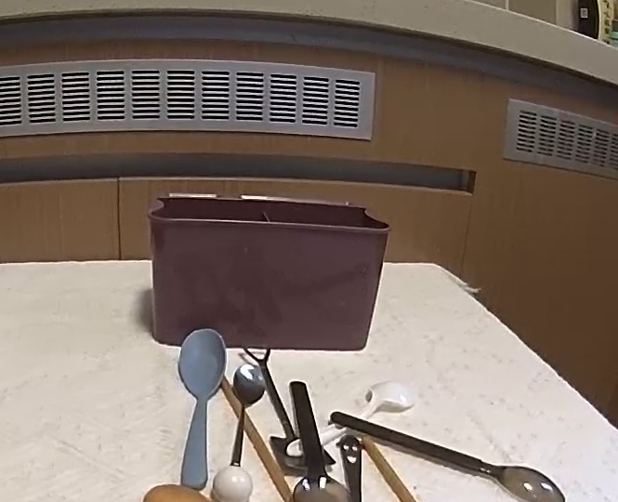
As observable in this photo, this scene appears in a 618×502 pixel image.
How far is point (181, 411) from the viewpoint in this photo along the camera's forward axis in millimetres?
358

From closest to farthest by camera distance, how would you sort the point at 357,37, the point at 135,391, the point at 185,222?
the point at 135,391
the point at 185,222
the point at 357,37

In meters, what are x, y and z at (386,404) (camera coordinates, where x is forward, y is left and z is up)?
(0.392, -0.057, -0.105)

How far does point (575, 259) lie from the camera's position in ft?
2.67

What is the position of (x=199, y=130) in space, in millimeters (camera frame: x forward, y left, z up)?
(616, 115, 134)

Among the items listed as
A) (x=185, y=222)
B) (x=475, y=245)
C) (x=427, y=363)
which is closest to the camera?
(x=185, y=222)

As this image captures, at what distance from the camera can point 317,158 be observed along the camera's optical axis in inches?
26.26

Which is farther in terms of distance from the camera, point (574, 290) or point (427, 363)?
point (574, 290)

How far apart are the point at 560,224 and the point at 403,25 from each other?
1.209ft

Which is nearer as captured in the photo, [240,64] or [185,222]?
[185,222]

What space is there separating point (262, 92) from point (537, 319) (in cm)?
52.2

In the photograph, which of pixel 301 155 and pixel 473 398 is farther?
pixel 301 155

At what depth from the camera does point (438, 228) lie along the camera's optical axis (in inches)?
28.84

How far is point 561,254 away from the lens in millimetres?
804

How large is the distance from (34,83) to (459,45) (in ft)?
1.63

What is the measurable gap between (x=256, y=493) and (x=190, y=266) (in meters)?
0.19

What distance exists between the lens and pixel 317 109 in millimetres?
645

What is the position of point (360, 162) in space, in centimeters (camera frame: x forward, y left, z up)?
(68.5, -6.4, 10.6)

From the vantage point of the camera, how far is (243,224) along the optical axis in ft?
1.38

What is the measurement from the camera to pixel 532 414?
16.16 inches

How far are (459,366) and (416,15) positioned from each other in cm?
39.3

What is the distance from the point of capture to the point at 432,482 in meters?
0.32

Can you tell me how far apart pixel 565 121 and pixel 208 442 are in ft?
2.19
